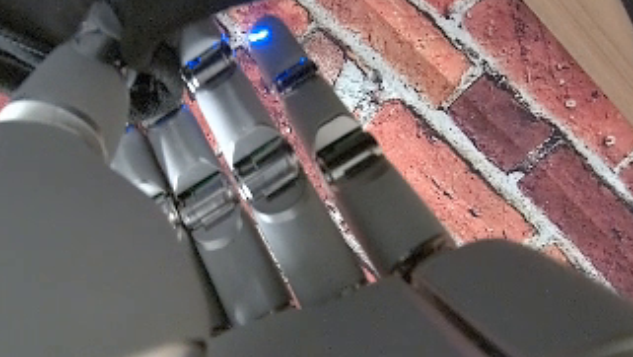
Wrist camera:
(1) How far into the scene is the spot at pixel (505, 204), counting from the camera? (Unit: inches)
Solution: 19.3 inches
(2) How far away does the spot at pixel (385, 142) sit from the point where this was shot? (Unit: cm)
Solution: 48.2 centimetres
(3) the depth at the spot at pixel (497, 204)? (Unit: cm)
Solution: 48.9 centimetres
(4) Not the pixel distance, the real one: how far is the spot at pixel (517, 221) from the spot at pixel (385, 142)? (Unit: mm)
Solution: 147 millimetres
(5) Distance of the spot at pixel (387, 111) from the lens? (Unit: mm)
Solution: 482 millimetres
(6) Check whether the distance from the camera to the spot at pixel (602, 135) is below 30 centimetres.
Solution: No
